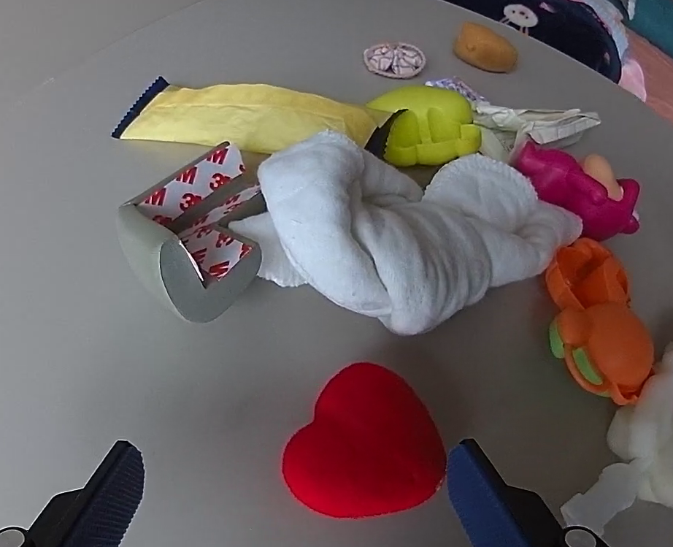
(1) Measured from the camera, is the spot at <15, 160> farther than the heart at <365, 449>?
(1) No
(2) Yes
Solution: 2
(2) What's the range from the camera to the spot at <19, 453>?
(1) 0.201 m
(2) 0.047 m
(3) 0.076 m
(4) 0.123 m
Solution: 4
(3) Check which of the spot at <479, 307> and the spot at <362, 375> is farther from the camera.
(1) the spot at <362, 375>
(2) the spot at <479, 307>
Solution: 2
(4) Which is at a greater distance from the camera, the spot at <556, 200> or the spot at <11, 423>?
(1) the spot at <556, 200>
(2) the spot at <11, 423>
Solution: 1
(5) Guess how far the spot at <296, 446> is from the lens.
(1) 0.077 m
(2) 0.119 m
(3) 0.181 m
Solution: 2
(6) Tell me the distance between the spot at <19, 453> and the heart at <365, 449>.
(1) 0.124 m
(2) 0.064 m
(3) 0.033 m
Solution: 1
